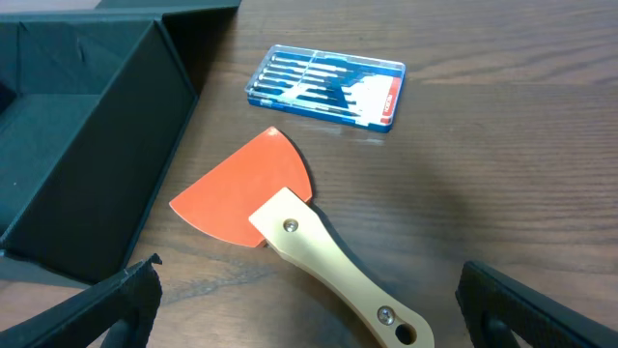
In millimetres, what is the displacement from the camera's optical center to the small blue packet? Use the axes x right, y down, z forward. (20, -75, 275)
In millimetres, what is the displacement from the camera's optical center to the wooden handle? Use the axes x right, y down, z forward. (-11, 29, 204)
